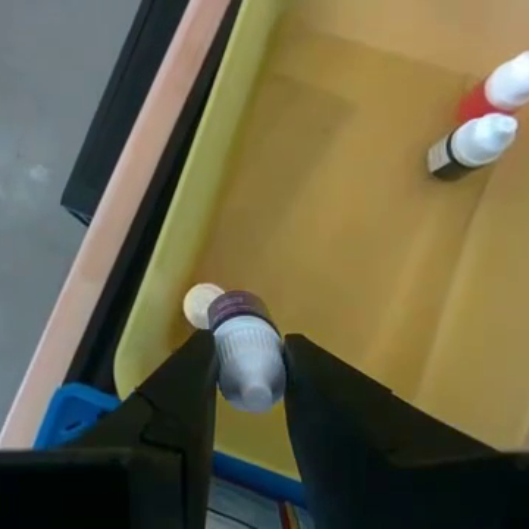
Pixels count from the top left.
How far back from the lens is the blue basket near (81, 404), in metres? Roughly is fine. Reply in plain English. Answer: From the viewpoint of this photo, the blue basket near (81, 404) is 0.17 metres away.
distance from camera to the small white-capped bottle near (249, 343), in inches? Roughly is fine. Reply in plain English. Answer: Measured from the camera, the small white-capped bottle near (249, 343) is 4 inches away.
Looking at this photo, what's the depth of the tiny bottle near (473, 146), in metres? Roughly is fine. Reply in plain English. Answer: From the viewpoint of this photo, the tiny bottle near (473, 146) is 0.18 metres away.
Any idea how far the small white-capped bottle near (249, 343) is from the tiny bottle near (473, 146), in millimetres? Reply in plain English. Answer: Taking depth into account, the small white-capped bottle near (249, 343) and the tiny bottle near (473, 146) are 132 millimetres apart.
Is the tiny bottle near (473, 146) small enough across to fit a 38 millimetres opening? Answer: Yes
